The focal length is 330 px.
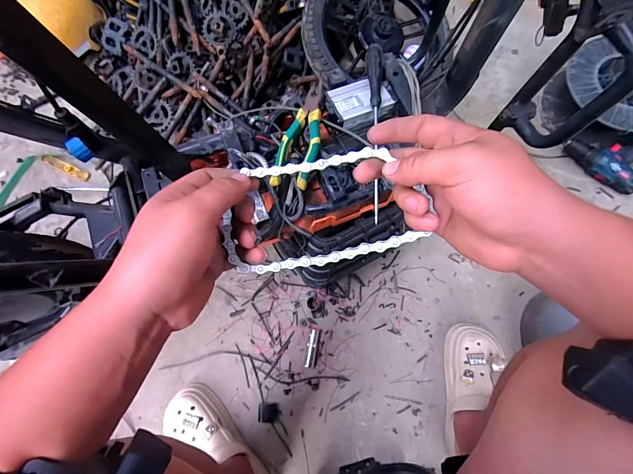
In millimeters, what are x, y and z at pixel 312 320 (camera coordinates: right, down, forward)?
(-10, 192, 753)

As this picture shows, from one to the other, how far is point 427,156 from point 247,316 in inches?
25.32

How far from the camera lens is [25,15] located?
0.250 meters

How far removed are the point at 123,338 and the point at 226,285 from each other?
1.978 ft

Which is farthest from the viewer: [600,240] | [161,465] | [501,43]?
[501,43]

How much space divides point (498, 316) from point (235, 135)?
0.683m

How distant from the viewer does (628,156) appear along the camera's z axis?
0.835 metres

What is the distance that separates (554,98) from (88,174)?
4.193 ft

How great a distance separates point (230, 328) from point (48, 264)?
1.443 ft

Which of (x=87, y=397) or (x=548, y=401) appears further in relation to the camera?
(x=548, y=401)

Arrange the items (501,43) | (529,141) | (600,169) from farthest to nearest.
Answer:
1. (501,43)
2. (600,169)
3. (529,141)

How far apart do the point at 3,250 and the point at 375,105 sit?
1.946ft

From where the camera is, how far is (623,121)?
75.8 cm

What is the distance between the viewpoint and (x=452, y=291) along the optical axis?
761 mm

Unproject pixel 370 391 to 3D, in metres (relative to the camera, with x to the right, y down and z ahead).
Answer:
(0.118, 0.336, 0.710)

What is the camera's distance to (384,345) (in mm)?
737

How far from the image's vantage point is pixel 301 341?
0.740 meters

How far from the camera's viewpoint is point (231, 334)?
0.751 m

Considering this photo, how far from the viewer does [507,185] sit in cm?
18.9

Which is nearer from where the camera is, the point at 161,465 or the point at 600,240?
the point at 600,240

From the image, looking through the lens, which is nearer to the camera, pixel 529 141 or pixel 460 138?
pixel 460 138

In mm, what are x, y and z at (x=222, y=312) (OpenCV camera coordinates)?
(-221, 177, 768)

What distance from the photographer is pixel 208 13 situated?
86.6 centimetres
